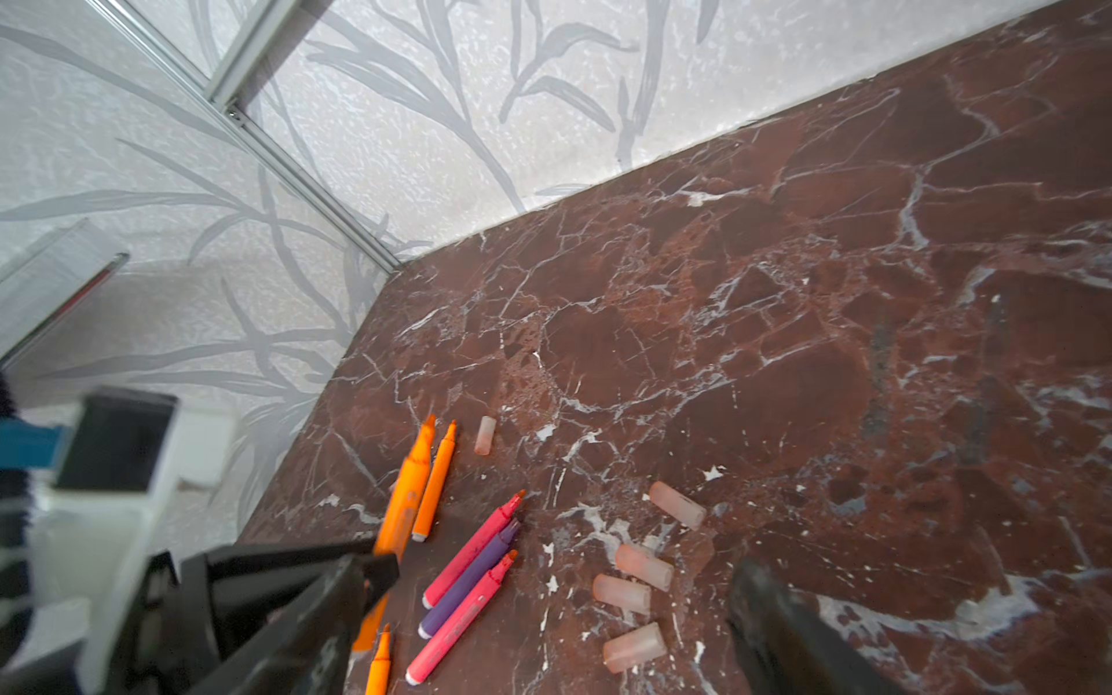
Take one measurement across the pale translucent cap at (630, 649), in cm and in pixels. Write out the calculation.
Actual size ≈ 3.9 cm
Endpoints: (603, 660), (662, 637)
Apparent size = √((662 - 603)² + (660 - 637)²) = 63 px
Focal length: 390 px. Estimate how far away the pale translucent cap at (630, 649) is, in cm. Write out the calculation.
Distance from the camera = focal length · actual size / apparent size = 390 · 3.9 / 63 = 24.1 cm
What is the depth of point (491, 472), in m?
0.393
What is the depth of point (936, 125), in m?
0.323
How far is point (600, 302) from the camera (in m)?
0.437
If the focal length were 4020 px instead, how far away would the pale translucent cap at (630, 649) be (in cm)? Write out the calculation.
Distance from the camera = focal length · actual size / apparent size = 4020 · 3.9 / 63 = 248.9 cm
